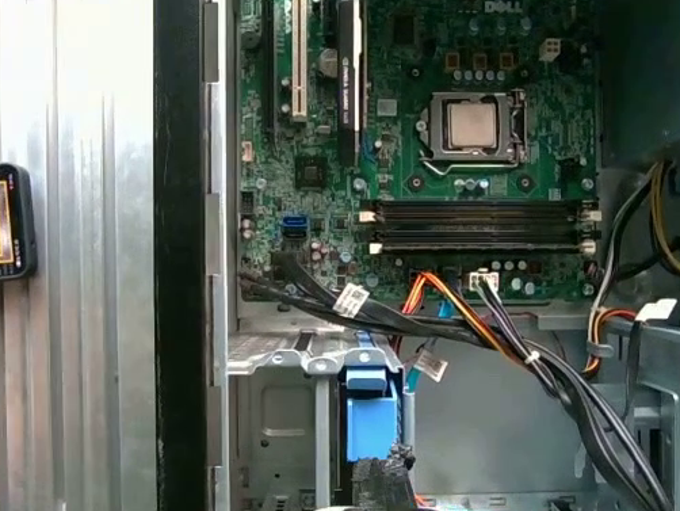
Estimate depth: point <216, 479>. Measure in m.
Its depth is about 0.210 metres.

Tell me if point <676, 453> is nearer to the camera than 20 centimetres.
No.

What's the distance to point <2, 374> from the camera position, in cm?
Around 37.5 centimetres.

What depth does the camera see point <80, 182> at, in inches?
Roughly 14.9 inches from the viewpoint.

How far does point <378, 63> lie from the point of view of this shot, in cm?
Approximately 36.7 centimetres.

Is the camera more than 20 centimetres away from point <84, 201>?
Yes.

